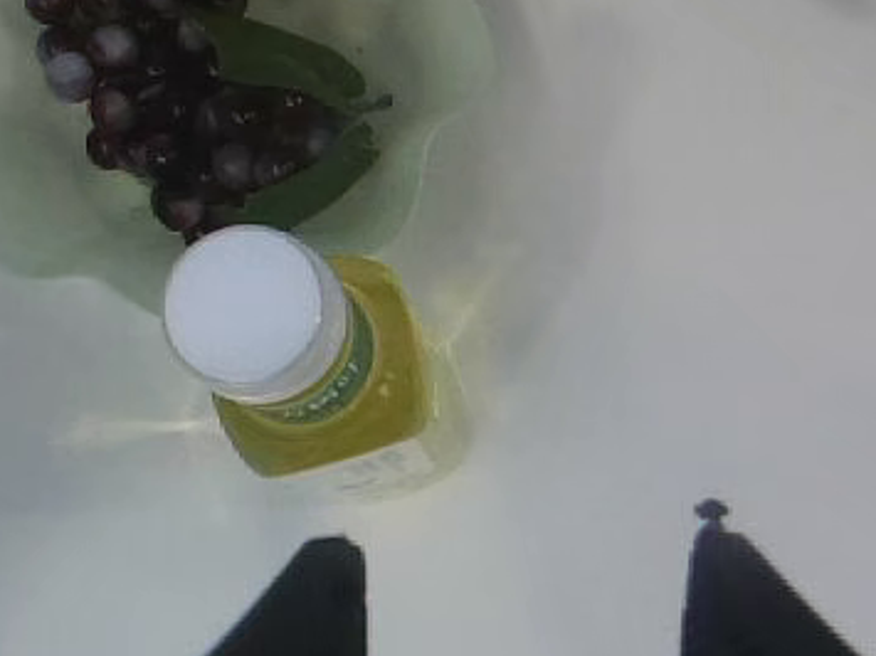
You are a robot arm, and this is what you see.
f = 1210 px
Operator: Compute the lateral displacement of the bottle at 307,344 from the center of the fingertips. (in inches)
Robot: Left: 1.9 in
Operator: With 20 in more along my pointing direction, would I still be short of the bottle at 307,344?
Robot: Nope
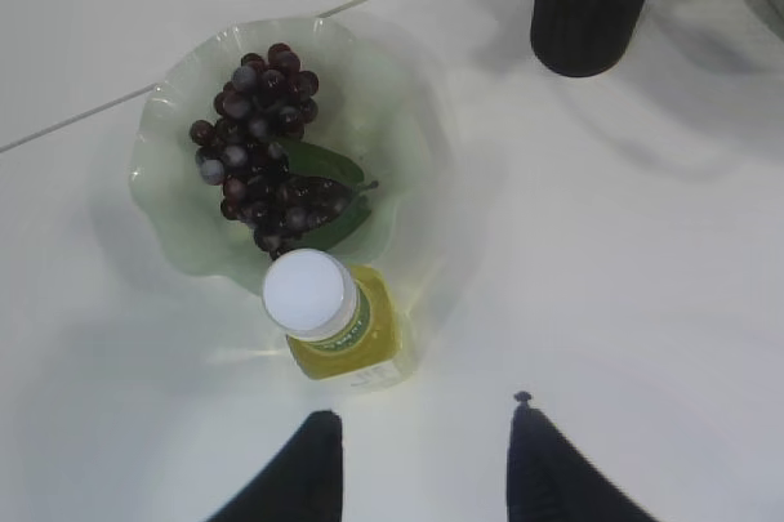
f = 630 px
Operator: Compute the lateral displacement of the white cap from the center of the fingertips. (in inches)
Robot: Left: 1.9 in
Operator: With 10 in more along my pointing direction, would I still be short of the white cap?
Robot: Nope
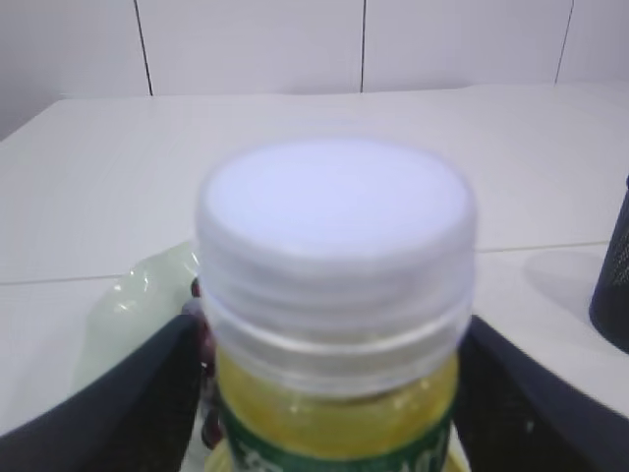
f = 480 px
Operator: Compute the lateral displacement of the bottle from the center of the fingertips. (in inches)
Robot: Left: 0.1 in
